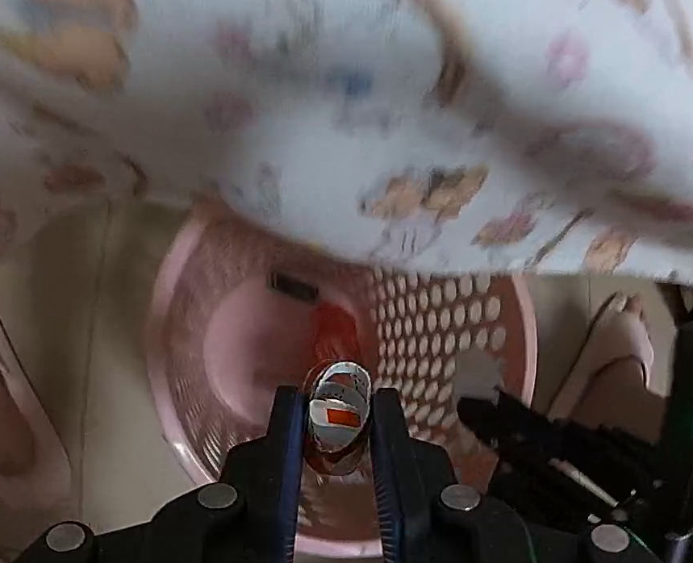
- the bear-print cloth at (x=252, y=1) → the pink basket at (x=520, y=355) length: 11.6 inches.
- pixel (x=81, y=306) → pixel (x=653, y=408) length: 23.5 inches.
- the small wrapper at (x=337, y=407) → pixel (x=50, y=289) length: 16.1 inches.
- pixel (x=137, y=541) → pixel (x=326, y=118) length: 3.4 inches.
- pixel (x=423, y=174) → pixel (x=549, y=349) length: 20.6 inches.
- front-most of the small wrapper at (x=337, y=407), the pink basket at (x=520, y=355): The small wrapper.
